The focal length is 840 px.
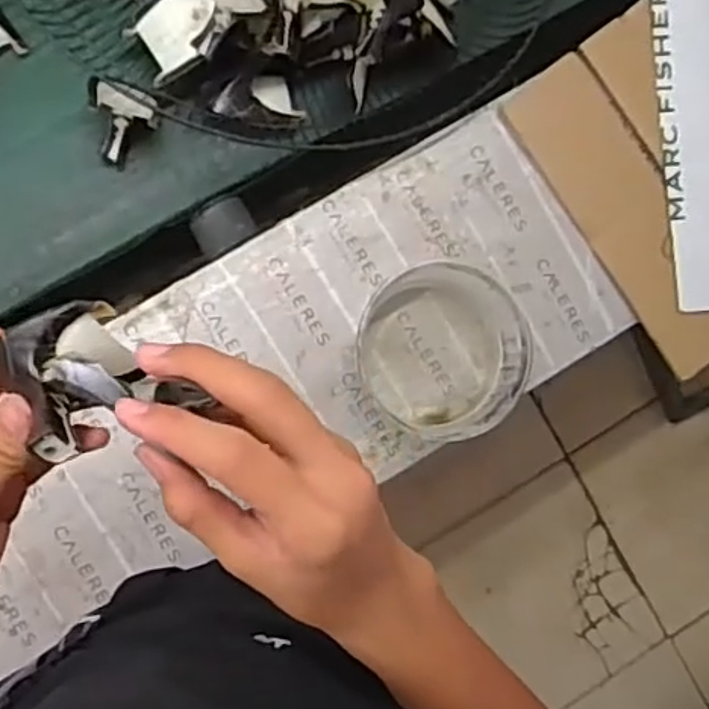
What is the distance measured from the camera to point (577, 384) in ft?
4.816

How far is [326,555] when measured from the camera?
30.6 cm

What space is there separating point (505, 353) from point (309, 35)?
0.841ft

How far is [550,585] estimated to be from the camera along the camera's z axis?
1495 mm

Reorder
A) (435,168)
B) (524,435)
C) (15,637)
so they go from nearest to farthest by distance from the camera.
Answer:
1. (15,637)
2. (435,168)
3. (524,435)

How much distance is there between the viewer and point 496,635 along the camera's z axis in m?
1.463

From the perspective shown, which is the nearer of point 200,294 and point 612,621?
point 200,294

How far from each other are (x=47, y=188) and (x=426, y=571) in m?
0.391

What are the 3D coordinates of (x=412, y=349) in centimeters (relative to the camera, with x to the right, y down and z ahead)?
(4.1, -0.3, 60.9)

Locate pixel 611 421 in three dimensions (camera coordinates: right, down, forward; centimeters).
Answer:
(44.9, 12.1, 148.6)

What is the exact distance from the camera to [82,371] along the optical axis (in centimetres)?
32.1

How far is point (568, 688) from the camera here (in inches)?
58.00

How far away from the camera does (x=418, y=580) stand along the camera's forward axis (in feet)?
1.255

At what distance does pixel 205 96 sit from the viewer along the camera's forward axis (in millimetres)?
609

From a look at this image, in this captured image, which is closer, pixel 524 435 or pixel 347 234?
pixel 347 234

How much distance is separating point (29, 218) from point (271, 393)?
360 millimetres

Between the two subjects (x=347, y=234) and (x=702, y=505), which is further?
(x=702, y=505)

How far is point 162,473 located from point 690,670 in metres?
1.512

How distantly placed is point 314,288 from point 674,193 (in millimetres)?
281

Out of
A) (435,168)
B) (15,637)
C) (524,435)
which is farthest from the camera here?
(524,435)

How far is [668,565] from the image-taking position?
5.047ft

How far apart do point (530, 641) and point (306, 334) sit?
1076mm

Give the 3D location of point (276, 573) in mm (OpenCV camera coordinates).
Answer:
(-31, 87, 328)
